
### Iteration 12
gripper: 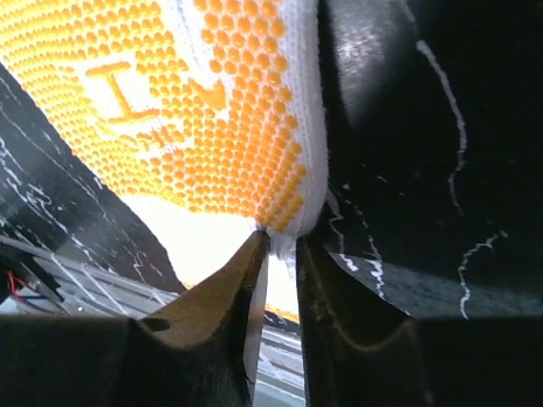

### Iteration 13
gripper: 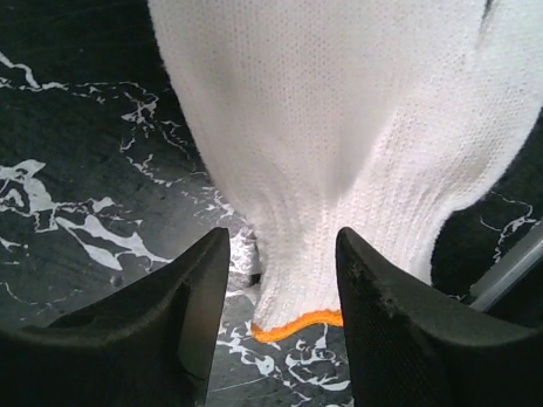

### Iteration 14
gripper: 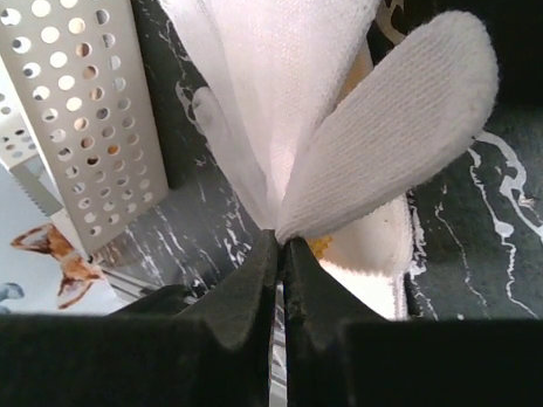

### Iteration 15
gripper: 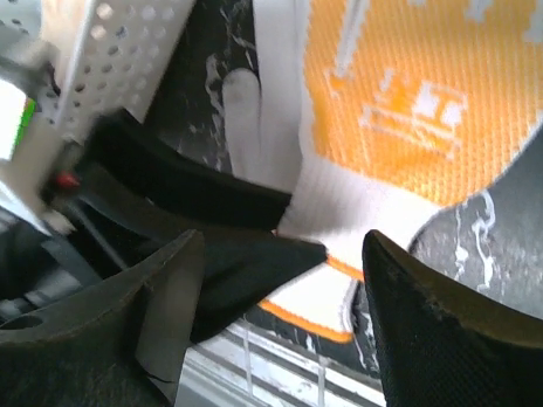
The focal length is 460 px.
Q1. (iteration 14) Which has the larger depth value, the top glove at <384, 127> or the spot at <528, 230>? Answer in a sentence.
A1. Comparing the spot at <528, 230> and the top glove at <384, 127>, the more distant object is the spot at <528, 230>.

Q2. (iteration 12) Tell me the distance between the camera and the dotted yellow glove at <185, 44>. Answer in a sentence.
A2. The depth at the dotted yellow glove at <185, 44> is 10.7 centimeters.

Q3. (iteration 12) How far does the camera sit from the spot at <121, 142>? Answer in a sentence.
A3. The estimated depth of the spot at <121, 142> from the camera is 15.1 centimeters.

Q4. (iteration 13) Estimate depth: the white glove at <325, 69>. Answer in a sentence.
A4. The depth at the white glove at <325, 69> is 14.0 centimeters.

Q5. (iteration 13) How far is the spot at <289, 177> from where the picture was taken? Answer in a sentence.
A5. The spot at <289, 177> is at a depth of 15.3 centimeters.

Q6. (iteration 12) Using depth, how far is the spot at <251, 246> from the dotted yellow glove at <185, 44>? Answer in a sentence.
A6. The direct distance between the spot at <251, 246> and the dotted yellow glove at <185, 44> works out to 5.3 centimeters.

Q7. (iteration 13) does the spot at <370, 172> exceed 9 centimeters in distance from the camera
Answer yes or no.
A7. Yes

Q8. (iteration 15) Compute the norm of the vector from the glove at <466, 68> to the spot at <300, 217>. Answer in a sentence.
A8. The distance of the glove at <466, 68> from the spot at <300, 217> is about 12.0 centimeters.

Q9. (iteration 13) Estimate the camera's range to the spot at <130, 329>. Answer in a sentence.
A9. The spot at <130, 329> is at a depth of 6.9 centimeters.

